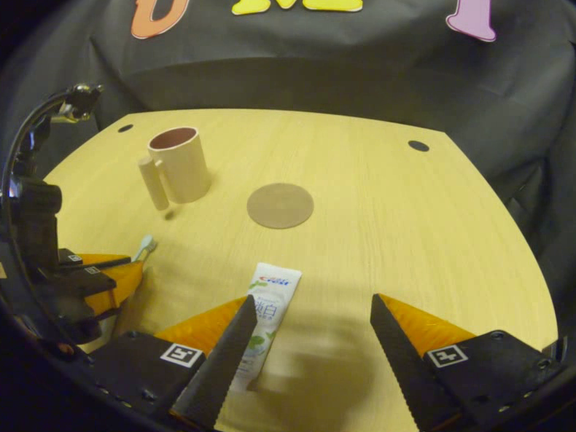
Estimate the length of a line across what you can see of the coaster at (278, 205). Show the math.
Physical size ≈ 9.5 cm
Opposite edges: (246, 205), (313, 205)
Apparent size = 313 − 246 = 67 px
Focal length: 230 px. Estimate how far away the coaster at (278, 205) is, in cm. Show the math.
Distance = focal length × physical size / apparent size = 230 × 9.5 / 67 = 32.6 cm
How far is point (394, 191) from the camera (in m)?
0.373
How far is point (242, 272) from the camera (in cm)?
24.3
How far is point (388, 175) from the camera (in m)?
0.408
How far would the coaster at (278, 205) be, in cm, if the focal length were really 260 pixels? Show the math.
Distance = focal length × physical size / apparent size = 260 × 9.5 / 67 = 36.9 cm
